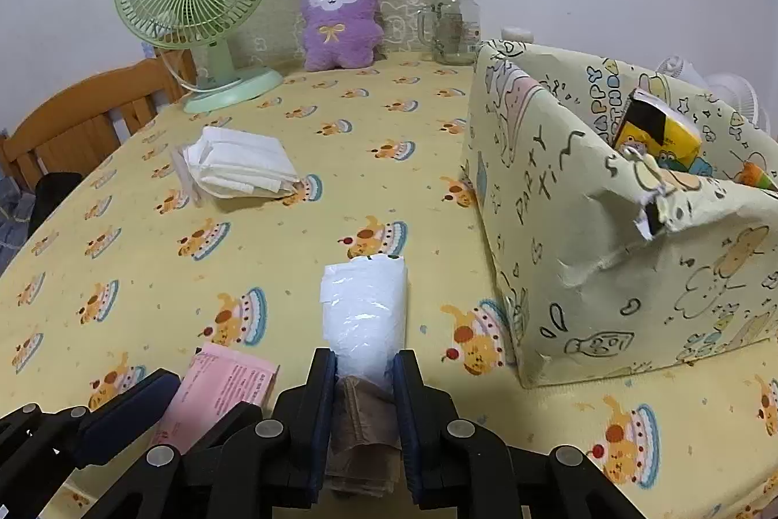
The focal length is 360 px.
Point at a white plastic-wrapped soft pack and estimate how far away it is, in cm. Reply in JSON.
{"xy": [365, 291], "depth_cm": 13.7}
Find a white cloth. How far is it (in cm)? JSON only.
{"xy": [230, 161], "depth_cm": 21.3}
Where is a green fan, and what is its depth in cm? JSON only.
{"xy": [182, 5], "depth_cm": 31.0}
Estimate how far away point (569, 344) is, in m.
0.097
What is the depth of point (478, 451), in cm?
7.0
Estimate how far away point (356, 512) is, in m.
0.102
